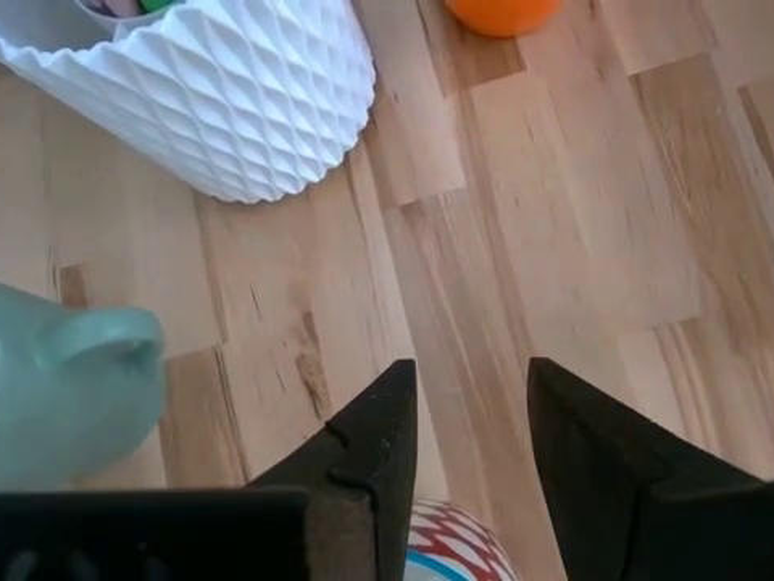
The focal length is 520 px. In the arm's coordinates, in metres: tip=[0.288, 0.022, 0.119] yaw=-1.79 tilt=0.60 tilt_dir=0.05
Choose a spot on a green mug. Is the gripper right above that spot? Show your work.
Green mug: pixel (36, 381)
Where the gripper would land: (502, 394)
Error right in the image ≈ -0.152 m
Error up in the image ≈ 0.002 m
Image right, in the arm's axes = (cos(yaw), sin(yaw)) = (cos(-1.79), sin(-1.79)) = (-0.217, -0.976)
Image up, in the arm's axes = (-sin(yaw), cos(yaw)) = (0.976, -0.217)
Move = error right · image right + error up · image up = -0.152 · (-0.217, -0.976) + 0.002 · (0.976, -0.217) = (0.035, 0.148) m
New position = tip + move = (0.288, 0.022) + (0.035, 0.148) = (0.323, 0.170) m
Distance to move = √(0.035² + 0.148²) = 0.152 m
Lined up (within 0.02 m)? 0.152 ≥ 0.02, so no
